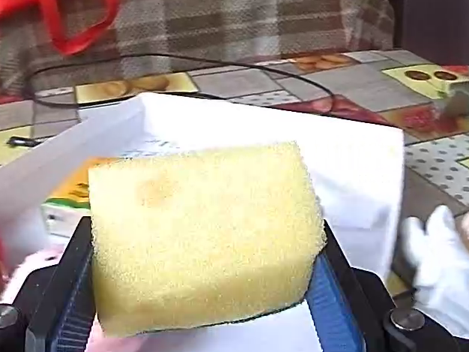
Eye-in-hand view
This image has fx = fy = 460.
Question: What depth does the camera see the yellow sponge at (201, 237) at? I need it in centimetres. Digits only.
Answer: 10.5

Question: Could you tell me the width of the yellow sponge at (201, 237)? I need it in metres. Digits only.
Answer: 0.055

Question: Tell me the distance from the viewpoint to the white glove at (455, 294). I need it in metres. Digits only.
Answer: 0.179

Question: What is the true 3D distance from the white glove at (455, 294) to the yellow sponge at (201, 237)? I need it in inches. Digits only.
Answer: 5.8

